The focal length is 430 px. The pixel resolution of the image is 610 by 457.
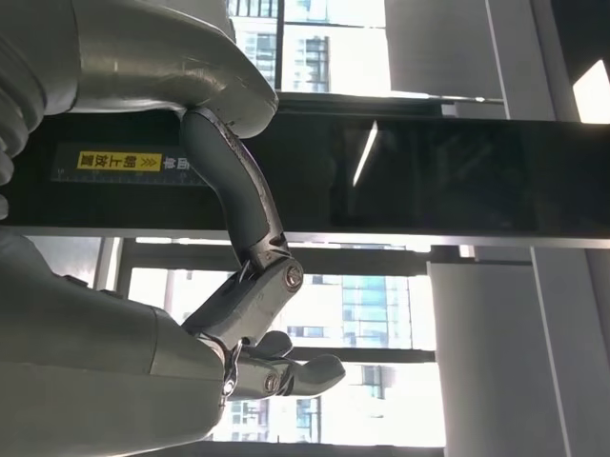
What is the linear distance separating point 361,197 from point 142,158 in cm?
23.0

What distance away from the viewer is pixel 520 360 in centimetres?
233.3

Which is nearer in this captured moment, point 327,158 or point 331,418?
point 327,158

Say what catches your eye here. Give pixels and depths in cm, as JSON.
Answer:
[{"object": "black column", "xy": [466, 171], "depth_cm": 45.5}]

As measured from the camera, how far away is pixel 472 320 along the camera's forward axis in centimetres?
238.8

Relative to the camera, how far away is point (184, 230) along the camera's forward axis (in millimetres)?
421

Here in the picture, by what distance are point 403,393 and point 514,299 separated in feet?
2.711

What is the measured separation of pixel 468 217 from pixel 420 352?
7.572 ft

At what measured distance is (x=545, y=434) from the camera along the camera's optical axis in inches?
88.11

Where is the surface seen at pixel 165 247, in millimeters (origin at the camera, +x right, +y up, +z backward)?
(-834, -111, -2499)

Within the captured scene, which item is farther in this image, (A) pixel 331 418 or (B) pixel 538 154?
(A) pixel 331 418

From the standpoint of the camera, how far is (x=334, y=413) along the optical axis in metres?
2.495

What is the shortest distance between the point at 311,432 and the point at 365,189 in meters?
2.357

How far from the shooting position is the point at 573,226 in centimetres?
44.7

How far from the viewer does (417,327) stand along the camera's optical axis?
264.8 centimetres

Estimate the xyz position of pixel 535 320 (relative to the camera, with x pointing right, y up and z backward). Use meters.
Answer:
(1.250, -0.502, -2.392)

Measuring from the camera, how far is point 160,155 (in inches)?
17.19
